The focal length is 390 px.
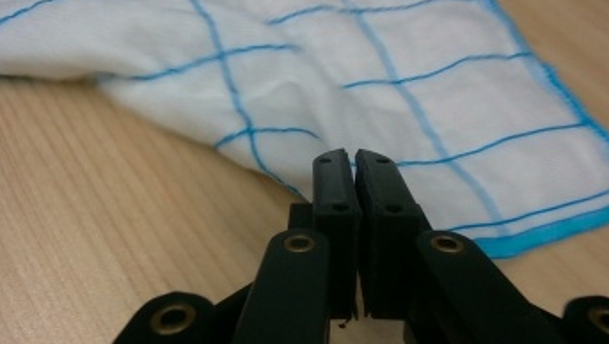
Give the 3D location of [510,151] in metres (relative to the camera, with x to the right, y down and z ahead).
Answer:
(0.091, -0.009, 0.167)

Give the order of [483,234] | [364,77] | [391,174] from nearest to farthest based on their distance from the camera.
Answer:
1. [391,174]
2. [483,234]
3. [364,77]

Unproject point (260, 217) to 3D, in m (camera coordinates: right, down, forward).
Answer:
(-0.016, 0.016, 0.139)

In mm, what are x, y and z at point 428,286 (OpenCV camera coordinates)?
(21, 19, 65)

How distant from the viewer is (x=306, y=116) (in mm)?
149

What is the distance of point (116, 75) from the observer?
153 millimetres

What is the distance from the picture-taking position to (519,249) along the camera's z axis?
0.476 feet

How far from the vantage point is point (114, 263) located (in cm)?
12.5

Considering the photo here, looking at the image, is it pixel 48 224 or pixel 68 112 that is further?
pixel 68 112

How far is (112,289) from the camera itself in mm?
121

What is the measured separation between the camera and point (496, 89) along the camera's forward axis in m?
0.186

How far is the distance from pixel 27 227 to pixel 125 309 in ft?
0.143

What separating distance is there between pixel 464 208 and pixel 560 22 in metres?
0.151

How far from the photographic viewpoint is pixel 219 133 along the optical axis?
14.5 centimetres

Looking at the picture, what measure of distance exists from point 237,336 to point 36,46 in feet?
0.501

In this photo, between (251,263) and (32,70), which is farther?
(32,70)

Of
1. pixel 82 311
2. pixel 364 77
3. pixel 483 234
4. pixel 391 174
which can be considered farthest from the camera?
pixel 364 77

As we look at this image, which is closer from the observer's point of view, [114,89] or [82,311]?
[82,311]

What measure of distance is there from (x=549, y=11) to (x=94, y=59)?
0.244 m

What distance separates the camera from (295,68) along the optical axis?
153 mm

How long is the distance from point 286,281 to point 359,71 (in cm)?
13.7

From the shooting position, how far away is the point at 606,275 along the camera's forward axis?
145 millimetres
